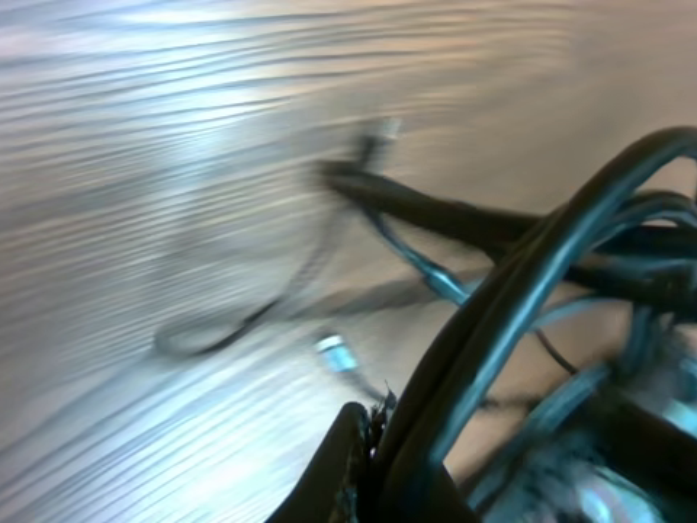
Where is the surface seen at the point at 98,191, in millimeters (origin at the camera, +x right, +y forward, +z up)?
(-122, 241, 35)

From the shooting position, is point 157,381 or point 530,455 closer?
point 157,381

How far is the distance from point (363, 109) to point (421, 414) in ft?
0.81

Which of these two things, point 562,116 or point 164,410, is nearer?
point 164,410

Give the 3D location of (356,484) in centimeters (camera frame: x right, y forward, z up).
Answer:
(0.1, 6.7, -3.2)

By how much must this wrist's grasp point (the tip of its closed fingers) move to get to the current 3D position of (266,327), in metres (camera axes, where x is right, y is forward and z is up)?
(-0.055, 0.195, -0.006)

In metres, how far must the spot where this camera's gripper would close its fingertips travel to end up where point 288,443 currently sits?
0.24

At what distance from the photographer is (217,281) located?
27.3 cm

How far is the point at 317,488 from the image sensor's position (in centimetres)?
6.2

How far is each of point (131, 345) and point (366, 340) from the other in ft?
0.47

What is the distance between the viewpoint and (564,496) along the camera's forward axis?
39.1cm

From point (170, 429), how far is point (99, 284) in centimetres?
9.3

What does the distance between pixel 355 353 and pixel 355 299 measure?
3.8 centimetres

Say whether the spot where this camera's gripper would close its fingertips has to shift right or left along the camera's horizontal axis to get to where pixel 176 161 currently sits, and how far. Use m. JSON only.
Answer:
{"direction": "left", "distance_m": 0.095}

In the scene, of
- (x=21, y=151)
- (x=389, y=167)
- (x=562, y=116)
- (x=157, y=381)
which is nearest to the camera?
(x=21, y=151)

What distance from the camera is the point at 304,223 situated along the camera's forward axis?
288 mm

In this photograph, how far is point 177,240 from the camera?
26.0cm

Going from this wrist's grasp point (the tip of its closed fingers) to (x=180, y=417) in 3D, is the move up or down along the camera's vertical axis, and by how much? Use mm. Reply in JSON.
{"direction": "down", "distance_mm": 56}

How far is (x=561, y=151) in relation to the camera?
0.36 meters

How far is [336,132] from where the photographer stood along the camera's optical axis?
0.29 metres

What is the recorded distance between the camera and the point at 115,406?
263 mm

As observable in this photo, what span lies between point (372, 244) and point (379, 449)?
23.9cm

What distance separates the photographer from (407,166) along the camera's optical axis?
31.0cm

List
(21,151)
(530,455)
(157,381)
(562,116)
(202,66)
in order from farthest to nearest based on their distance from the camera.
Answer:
(530,455)
(562,116)
(157,381)
(202,66)
(21,151)

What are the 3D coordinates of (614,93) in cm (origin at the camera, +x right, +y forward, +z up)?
(22.5, 38.0, 14.2)

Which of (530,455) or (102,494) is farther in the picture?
(530,455)

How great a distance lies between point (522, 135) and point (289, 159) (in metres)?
0.18
